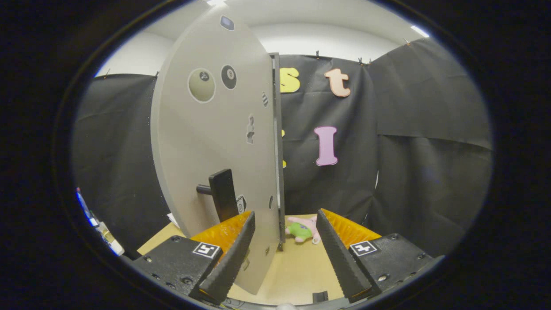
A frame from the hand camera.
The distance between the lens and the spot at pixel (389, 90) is 25.2 inches.
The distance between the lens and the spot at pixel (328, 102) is 35.4 inches.
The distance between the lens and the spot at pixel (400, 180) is 26.0 inches.
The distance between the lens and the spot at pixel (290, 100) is 36.5 inches.
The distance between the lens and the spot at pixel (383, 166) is 32.9 inches.
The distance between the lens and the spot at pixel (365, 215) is 38.8 inches.
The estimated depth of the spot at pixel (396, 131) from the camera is 26.9 inches.
